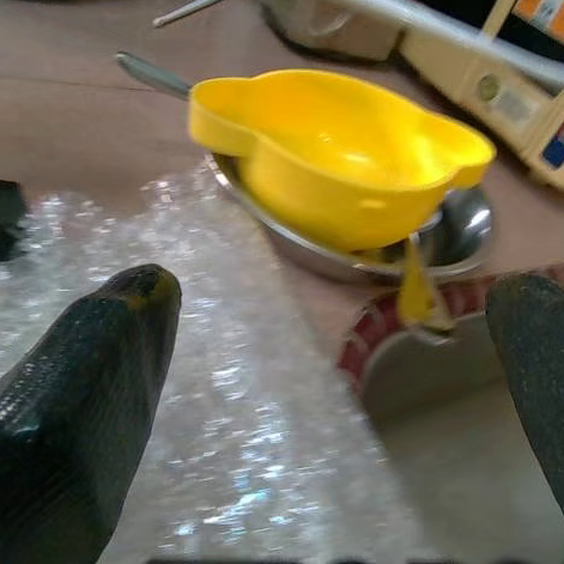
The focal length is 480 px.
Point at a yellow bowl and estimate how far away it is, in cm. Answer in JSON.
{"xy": [347, 162], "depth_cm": 26.7}
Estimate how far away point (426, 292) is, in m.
0.211
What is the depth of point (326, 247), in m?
0.209
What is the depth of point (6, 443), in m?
0.054
